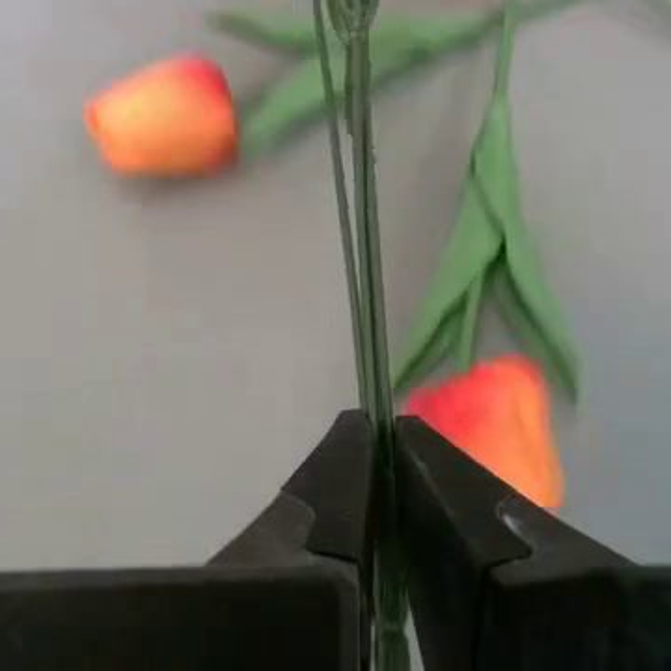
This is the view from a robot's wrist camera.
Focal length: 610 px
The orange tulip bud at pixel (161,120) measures 4 cm across.
